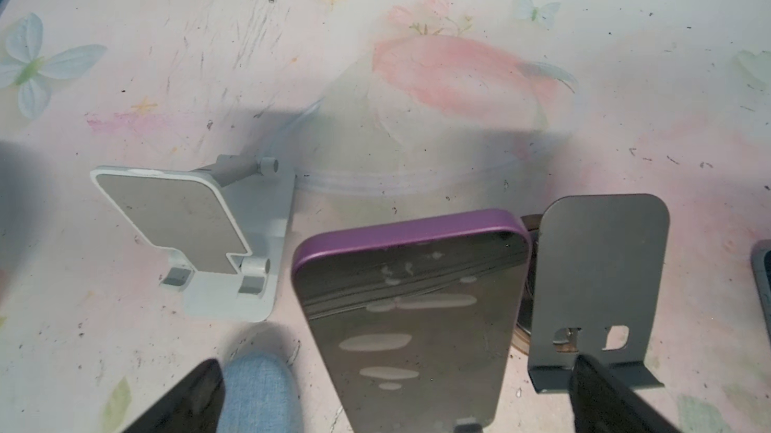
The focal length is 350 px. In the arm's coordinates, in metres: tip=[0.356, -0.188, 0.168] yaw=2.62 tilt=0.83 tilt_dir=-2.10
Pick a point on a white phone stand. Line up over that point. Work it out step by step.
White phone stand: pixel (210, 213)
Going straight down, the gripper lands at: (390, 358)
Gap right in the picture ≈ -0.095 m
Gap up in the picture ≈ 0.062 m
Picture right, in the arm's axes = (cos(yaw), sin(yaw)) = (cos(2.62), sin(2.62)) = (-0.867, 0.498)
Picture up, in the arm's axes = (-sin(yaw), cos(yaw)) = (-0.498, -0.867)
Move = gap right × picture right + gap up × picture up = -0.095 × (-0.867, 0.498) + 0.062 × (-0.498, -0.867) = (0.051, -0.101) m
New position = tip + move = (0.356, -0.188) + (0.051, -0.101) = (0.407, -0.289) m
Distance to move = √(0.051² + (-0.101)²) = 0.113 m
Lined up before the move (within 0.02 m)? 0.113 ≥ 0.02, so no
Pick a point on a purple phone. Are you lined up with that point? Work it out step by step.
Purple phone: pixel (409, 293)
Going straight down, the gripper lands at: (390, 358)
Gap right in the picture ≈ 0.006 m
Gap up in the picture ≈ 0.020 m
Picture right, in the arm's axes = (cos(yaw), sin(yaw)) = (cos(2.62), sin(2.62)) = (-0.867, 0.498)
Picture up, in the arm's axes = (-sin(yaw), cos(yaw)) = (-0.498, -0.867)
Move = gap right × picture right + gap up × picture up = 0.006 × (-0.867, 0.498) + 0.020 × (-0.498, -0.867) = (-0.015, -0.014) m
New position = tip + move = (0.356, -0.188) + (-0.015, -0.014) = (0.341, -0.202) m
Distance to move = √((-0.015)² + (-0.014)²) = 0.021 m
Lined up (within 0.02 m)? 0.021 ≥ 0.02, so no
